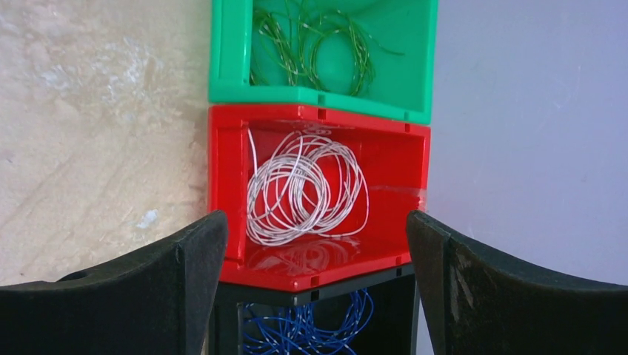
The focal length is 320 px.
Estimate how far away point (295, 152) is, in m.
0.288
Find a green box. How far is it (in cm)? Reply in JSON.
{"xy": [395, 22], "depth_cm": 29.5}
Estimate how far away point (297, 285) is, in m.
0.210
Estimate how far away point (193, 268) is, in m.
0.108
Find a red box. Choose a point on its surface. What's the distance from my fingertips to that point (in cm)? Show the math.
Where the fingertips would meet: at (316, 215), depth ~ 15.0 cm
Red box: at (317, 260), depth ~ 24.4 cm
Forward = object depth - fingertip depth = 24.4 - 15.0 = 9.4 cm
Right of the fingertips ~ 0.0 cm
Down from the fingertips ~ 4.4 cm
Distance = sqrt(forward**2 + right**2 + down**2) = sqrt(9.4**2 + 0.0**2 + 4.4**2) = 10.4 cm
